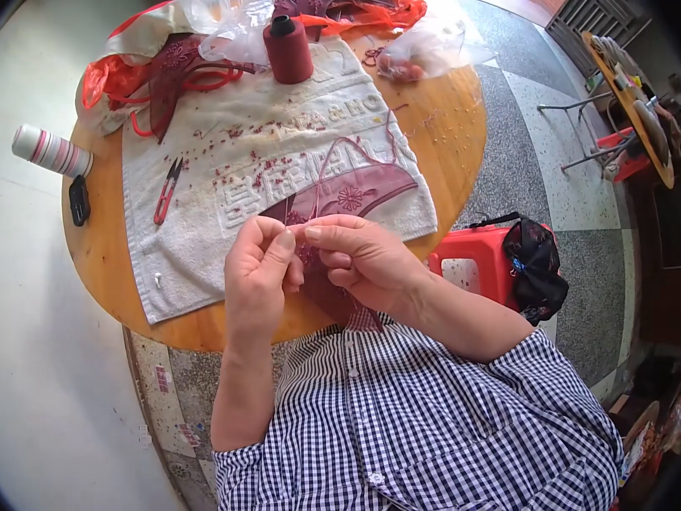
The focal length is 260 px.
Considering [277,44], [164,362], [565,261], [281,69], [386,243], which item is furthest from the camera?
[565,261]

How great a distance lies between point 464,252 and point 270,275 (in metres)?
0.698

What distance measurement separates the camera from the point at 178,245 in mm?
299

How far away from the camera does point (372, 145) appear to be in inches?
12.71

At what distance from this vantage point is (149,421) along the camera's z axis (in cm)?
90.4

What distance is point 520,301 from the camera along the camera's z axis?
539 mm

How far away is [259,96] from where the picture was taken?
327mm

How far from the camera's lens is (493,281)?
1.983 ft

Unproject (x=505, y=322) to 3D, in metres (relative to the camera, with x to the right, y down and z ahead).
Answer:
(0.182, 0.073, 0.241)

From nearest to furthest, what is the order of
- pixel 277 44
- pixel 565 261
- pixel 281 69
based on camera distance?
pixel 277 44 → pixel 281 69 → pixel 565 261

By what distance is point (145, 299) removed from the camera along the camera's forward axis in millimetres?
305

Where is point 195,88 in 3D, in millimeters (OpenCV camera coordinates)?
(-239, -283, 324)

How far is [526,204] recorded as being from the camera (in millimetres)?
1061

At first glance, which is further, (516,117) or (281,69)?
(516,117)

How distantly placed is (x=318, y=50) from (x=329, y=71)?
0.062m

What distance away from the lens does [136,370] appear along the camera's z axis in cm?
93.3

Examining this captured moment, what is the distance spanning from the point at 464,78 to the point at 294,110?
12.02 inches

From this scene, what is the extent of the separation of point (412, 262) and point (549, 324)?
1453 millimetres

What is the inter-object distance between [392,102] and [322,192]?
183mm

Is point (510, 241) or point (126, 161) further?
point (510, 241)

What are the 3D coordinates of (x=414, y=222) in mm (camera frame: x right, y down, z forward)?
(91, -40, 314)

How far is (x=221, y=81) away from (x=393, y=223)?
34.9 centimetres
